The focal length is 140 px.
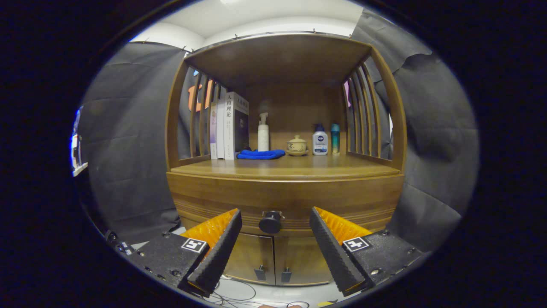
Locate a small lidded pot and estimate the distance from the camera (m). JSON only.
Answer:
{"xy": [297, 145], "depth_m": 0.582}

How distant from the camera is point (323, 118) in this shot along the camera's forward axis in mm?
637

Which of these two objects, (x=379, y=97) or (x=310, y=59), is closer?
(x=310, y=59)

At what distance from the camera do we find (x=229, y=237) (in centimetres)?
9.4

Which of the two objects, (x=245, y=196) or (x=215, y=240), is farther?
(x=245, y=196)

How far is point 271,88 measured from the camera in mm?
631

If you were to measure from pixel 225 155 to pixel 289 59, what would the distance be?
47.2 centimetres

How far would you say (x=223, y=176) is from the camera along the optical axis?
0.245 metres

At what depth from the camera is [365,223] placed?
8.34 inches

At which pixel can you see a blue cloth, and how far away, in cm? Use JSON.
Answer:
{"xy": [260, 154], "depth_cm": 50.6}

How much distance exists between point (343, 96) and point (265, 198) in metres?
0.603

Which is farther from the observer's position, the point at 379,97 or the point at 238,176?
the point at 379,97

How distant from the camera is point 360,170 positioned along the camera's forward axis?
0.782ft

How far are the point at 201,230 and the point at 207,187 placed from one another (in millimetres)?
172

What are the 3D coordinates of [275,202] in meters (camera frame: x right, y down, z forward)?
(-0.004, 0.093, 0.228)

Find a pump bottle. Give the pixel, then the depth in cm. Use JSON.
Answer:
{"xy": [263, 134], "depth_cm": 60.4}

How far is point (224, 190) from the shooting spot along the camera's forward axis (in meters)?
0.238

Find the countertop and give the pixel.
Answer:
(290,169)

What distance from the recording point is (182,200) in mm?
258

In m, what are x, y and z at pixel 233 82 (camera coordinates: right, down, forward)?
(-0.205, -0.392, 0.533)

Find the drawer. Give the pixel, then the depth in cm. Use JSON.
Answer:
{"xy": [284, 199], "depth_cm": 22.6}

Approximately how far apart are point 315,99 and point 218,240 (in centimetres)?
72.7
